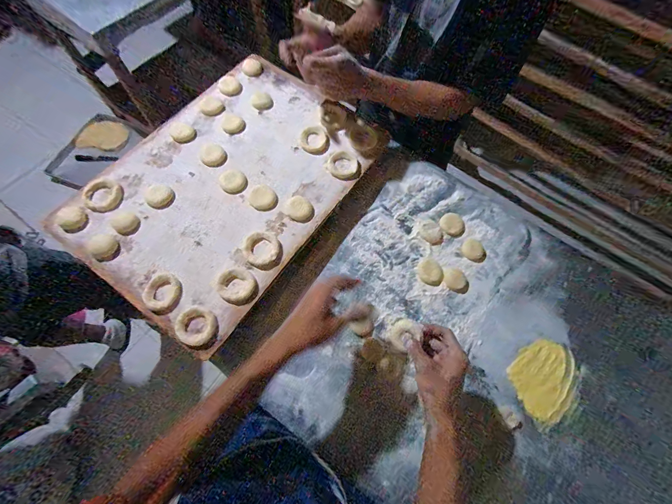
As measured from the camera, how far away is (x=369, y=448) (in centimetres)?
49.4

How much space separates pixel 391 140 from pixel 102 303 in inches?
25.92

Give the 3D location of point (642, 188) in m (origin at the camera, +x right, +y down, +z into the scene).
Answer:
(0.576, -0.120, 0.561)

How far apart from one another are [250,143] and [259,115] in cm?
7.9

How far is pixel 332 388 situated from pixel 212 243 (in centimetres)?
34.5

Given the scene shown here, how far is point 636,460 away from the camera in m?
0.434

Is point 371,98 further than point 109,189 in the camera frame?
Yes

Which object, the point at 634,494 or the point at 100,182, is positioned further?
the point at 100,182

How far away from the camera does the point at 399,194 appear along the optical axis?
2.228 feet

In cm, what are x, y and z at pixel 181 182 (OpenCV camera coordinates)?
(-30.6, -13.7, 59.2)

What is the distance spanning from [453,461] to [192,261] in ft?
1.650

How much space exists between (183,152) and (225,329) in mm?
378

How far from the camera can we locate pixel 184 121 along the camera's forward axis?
0.633 m

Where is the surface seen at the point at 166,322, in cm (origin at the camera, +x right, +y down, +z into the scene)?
(-28.6, 11.9, 50.5)

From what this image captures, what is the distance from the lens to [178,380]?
487 millimetres

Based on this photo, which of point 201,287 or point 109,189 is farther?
point 109,189

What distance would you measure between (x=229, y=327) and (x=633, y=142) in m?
0.828

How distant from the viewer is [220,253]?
550 mm

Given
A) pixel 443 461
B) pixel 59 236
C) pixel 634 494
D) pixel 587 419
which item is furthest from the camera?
pixel 59 236

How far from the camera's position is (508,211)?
0.679 meters

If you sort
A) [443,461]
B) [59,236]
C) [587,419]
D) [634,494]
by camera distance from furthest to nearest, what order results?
[59,236] → [587,419] → [634,494] → [443,461]

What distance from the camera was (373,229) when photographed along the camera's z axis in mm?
644

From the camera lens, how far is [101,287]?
491 millimetres
